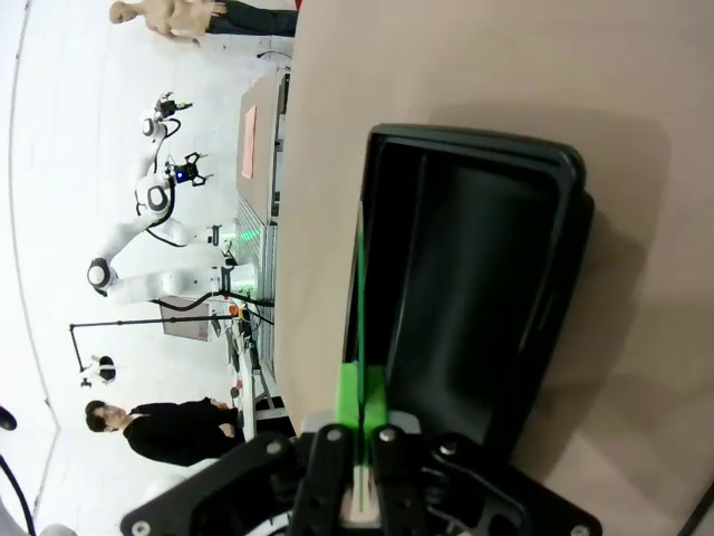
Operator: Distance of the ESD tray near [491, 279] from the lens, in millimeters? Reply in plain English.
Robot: The depth of the ESD tray near [491, 279] is 165 mm.
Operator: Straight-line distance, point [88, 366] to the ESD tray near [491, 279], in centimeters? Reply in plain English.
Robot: Between point [88, 366] and the ESD tray near [491, 279], the distance is 252.3 cm.
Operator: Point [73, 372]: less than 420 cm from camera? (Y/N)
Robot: Y.
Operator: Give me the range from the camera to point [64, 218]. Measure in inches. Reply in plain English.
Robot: Looking through the camera, point [64, 218] is about 97.0 in away.
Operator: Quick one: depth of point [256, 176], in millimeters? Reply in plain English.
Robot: Point [256, 176] sits 1619 mm from the camera.
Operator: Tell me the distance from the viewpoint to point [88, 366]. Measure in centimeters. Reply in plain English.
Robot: The distance between the lens and point [88, 366] is 198.0 cm.
